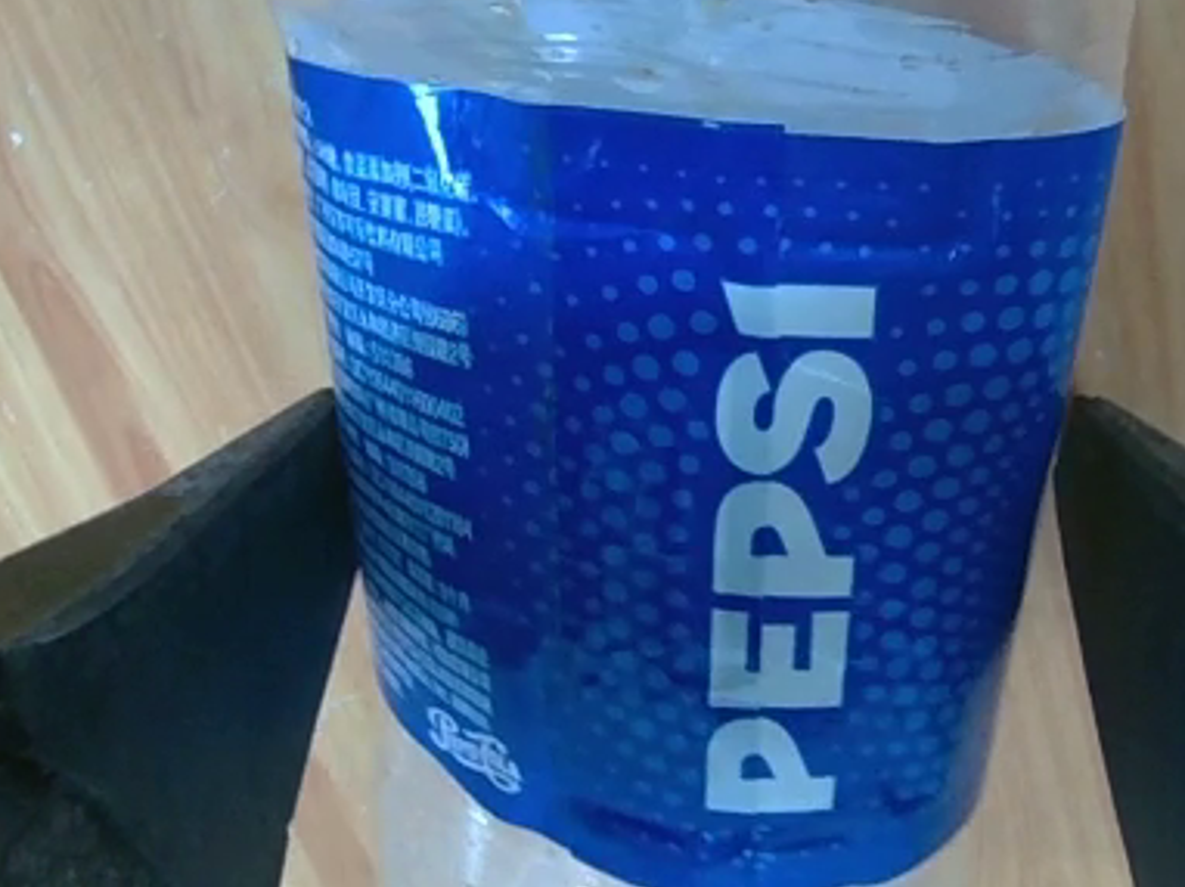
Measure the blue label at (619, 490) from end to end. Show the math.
Real span ~ 6.2 cm
Endpoints: (352, 470), (1036, 522)
Span in pixels = sqrt((1036 - 352)**2 + (522 - 470)**2) = 686 px
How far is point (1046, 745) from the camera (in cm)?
17.2
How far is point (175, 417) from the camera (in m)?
0.197
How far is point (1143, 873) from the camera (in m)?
0.119
